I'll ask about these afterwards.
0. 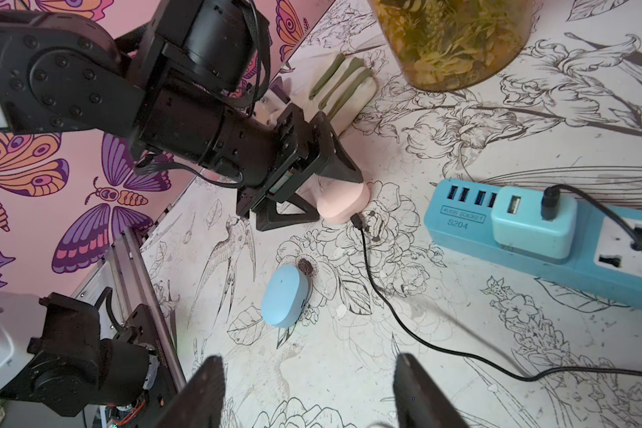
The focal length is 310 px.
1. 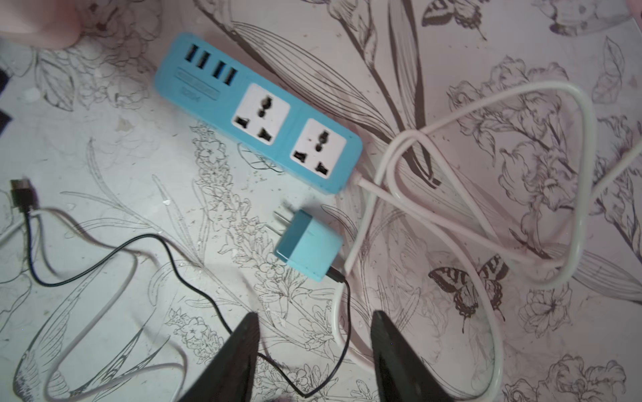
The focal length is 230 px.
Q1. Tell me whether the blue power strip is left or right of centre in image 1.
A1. Left

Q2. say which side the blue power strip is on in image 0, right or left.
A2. Right

